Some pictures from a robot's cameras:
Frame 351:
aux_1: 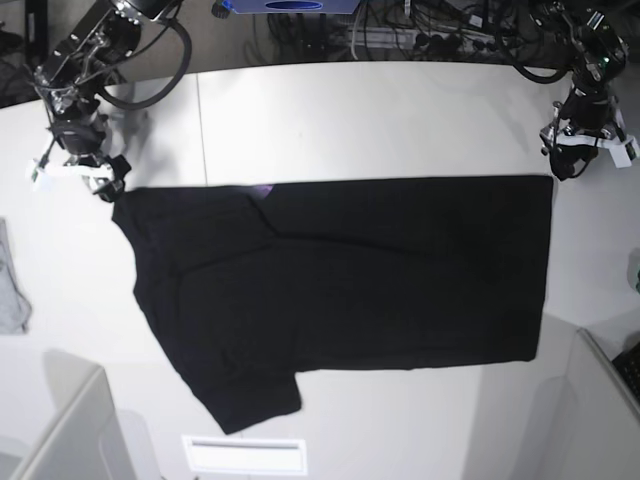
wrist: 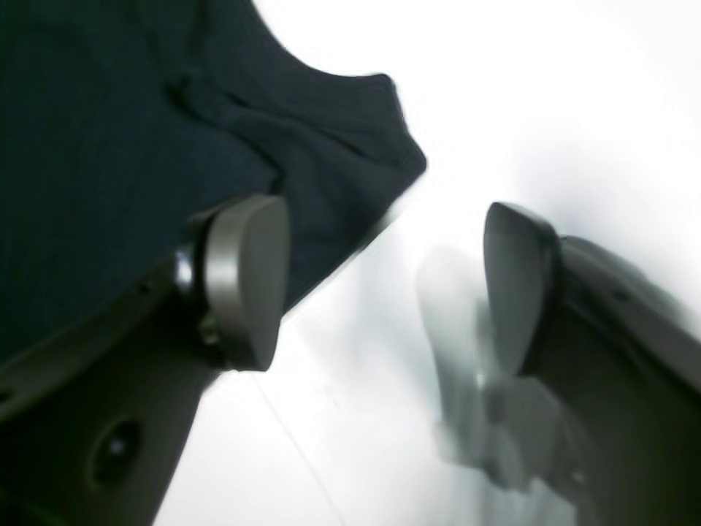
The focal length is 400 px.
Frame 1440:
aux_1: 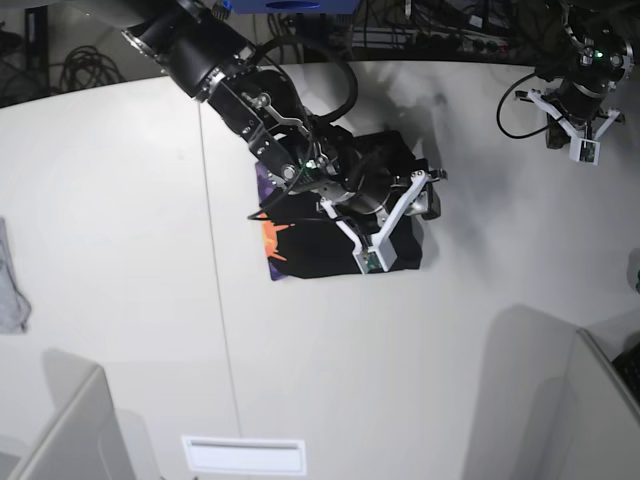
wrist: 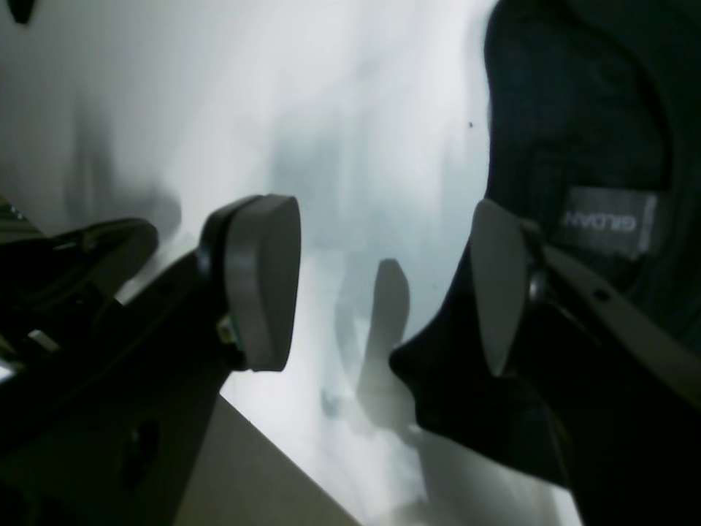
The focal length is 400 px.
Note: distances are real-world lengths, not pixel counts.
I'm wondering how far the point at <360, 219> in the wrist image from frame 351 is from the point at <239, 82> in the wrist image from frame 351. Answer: Estimated: 4.3 in.
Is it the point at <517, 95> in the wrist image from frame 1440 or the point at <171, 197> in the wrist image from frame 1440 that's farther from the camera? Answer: The point at <171, 197> in the wrist image from frame 1440.
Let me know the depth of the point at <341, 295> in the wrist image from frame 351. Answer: Roughly 7.7 in.
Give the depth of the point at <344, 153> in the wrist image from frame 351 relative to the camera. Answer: 7.6 in.
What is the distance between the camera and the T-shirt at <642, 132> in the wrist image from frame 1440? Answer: Roughly 6.5 in.
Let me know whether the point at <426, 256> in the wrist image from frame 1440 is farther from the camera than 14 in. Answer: No
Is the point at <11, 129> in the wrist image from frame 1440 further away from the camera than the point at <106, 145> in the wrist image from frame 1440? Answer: Yes
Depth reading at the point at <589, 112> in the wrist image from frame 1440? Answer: 6.9 in.
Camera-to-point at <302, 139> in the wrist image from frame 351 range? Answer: 8.0 in.
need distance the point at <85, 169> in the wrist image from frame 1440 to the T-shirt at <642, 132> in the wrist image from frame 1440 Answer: ~18.6 in
